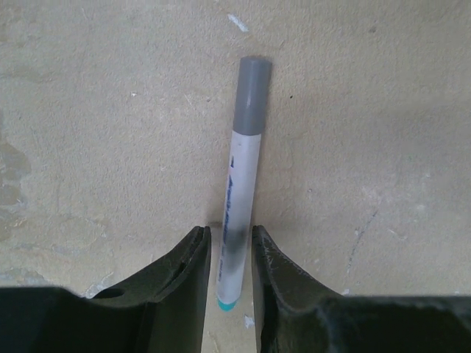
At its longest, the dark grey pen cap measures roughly 0.031 m.
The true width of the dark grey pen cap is 0.013 m.
